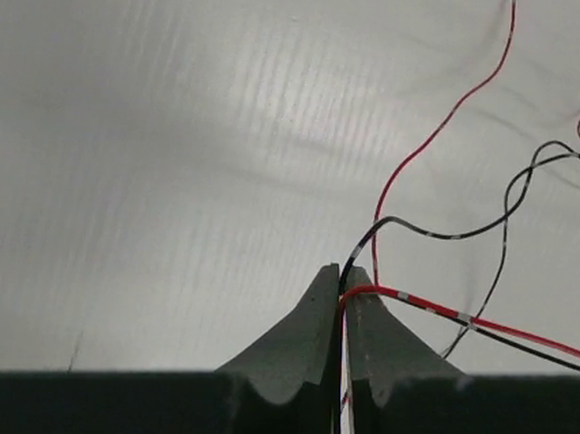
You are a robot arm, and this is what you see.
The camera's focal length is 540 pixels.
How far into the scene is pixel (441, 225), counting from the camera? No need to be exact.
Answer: Depth: 0.26 m.
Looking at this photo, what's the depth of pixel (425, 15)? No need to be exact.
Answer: Roughly 0.23 m.
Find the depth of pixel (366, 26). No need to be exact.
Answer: I'd say 0.22 m.
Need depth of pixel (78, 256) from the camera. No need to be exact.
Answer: I'd estimate 0.23 m.
